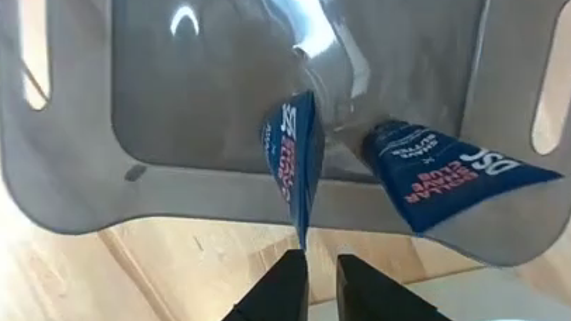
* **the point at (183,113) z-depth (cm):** 22.6
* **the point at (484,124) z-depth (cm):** 23.2
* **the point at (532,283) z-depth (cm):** 25.3
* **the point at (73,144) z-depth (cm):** 22.8
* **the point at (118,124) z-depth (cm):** 22.6
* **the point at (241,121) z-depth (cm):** 22.8
